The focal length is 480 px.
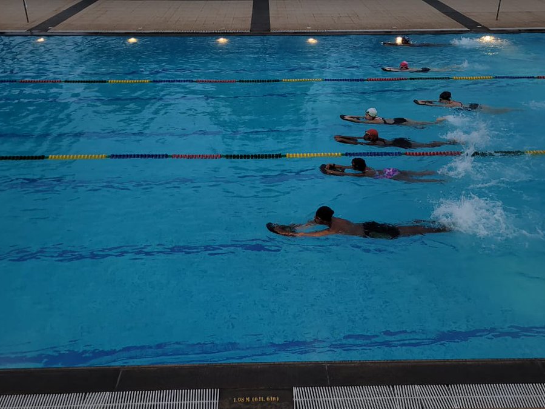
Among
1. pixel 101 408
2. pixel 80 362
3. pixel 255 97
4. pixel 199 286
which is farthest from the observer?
pixel 255 97

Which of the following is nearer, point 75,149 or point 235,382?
point 235,382

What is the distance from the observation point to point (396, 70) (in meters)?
10.9

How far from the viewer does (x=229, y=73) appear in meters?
11.3

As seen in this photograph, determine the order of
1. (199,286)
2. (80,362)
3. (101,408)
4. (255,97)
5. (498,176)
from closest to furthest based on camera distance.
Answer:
1. (101,408)
2. (80,362)
3. (199,286)
4. (498,176)
5. (255,97)

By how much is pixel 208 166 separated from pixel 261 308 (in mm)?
3226

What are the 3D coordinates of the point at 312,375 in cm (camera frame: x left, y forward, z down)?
(-32, 381, 137)

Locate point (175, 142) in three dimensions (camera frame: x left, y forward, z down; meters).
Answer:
(1.66, 8.21, -1.06)

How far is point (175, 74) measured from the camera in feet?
36.7

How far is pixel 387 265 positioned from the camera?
5.49m

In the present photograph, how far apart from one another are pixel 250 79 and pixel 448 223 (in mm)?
6398

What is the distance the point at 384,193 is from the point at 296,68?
5.83 m

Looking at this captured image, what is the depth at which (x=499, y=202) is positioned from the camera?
6.46 m

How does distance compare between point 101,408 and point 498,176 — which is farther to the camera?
point 498,176

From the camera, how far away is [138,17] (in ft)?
51.8

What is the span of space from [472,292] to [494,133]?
4.23m

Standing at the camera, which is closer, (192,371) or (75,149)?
(192,371)

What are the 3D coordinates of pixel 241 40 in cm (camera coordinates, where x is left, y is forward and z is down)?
(89, 1357, -465)

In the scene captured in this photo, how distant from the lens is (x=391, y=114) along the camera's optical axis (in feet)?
30.1

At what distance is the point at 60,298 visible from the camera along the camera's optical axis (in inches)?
197

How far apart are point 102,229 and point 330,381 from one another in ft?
12.1

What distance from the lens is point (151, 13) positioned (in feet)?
54.0

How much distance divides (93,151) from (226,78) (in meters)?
4.15
